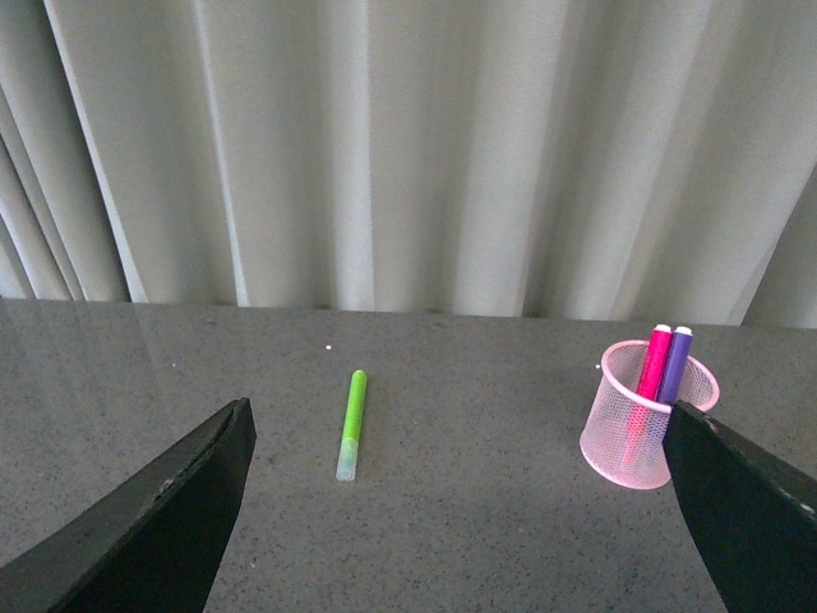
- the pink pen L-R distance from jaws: 7 inches to the right
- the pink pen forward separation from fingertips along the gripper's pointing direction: 9 inches
